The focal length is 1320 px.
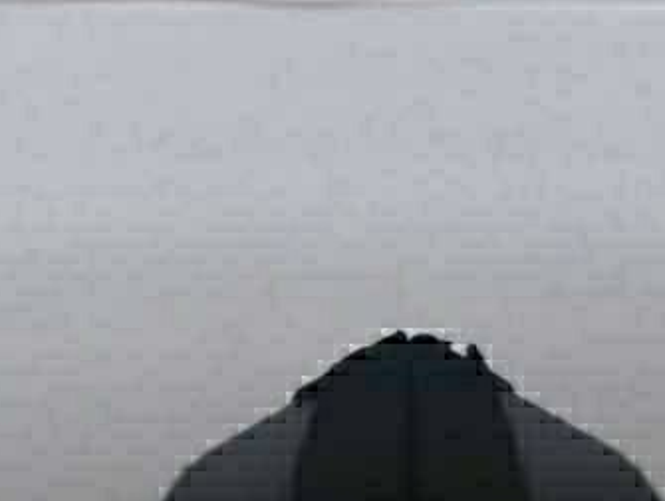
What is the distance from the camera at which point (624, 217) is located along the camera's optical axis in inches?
25.49

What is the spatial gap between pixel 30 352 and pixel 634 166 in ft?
1.02

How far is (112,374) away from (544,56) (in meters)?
0.30

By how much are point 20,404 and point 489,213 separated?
0.24 m

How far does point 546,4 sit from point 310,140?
175 mm

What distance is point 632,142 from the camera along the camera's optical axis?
2.234 feet

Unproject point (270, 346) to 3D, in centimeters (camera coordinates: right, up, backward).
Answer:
(-2.7, -4.3, -58.4)

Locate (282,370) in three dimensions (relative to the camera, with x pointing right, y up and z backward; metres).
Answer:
(-0.022, -0.052, -0.577)

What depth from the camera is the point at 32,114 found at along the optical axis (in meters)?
0.66

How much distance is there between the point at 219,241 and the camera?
62.0 cm

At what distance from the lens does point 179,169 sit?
64.7 centimetres

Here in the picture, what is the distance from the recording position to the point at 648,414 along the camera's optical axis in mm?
573

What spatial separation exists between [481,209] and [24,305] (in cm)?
21.9

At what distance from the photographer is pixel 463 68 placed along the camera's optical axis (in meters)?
0.71

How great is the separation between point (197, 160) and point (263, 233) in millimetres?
55

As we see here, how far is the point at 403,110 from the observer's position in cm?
68.4

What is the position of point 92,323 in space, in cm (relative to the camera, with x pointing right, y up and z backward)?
(-10.5, -3.2, -58.7)

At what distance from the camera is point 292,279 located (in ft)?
2.00
